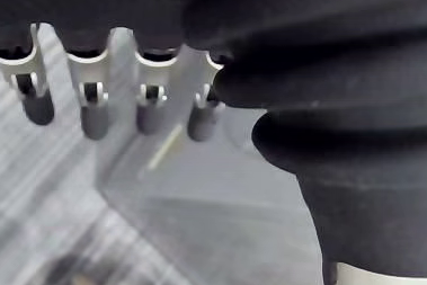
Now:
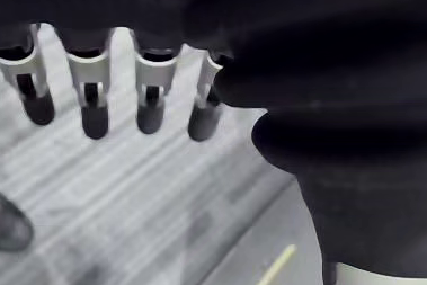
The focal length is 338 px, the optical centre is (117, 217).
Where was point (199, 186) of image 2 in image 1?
hidden
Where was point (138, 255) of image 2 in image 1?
[50, 151]
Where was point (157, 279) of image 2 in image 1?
[73, 173]
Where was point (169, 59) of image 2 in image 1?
on the gripper
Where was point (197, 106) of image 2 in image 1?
on the gripper
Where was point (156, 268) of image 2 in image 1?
[70, 162]
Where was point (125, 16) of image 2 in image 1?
on the gripper
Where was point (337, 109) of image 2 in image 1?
on the gripper
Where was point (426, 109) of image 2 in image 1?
on the gripper
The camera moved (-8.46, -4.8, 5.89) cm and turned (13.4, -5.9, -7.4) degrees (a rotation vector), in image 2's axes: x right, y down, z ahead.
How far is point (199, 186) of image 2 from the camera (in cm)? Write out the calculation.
Same point in image 1: hidden, so can't triangulate
Estimated depth ≈ 63.4 cm
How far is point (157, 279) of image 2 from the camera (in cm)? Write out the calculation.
Same point in image 1: (73, 173)
Lens distortion: small
Without the rotation = (73, 173) rotated by (-13.4, 5.9, 7.4) degrees = (109, 249)
Disparity in x = 109 - 157 = -48 px
Pixels from centre = 109 - 117 = -8 px
Depth = (focal length · move right - pixels from centre · move ahead) / disparity = (338 · (-8.46) - (-8) · 5.89) / (-48) = (-2859.48 - (-47.12)) / (-48) = -2812.36 / (-48) = 58.6 cm
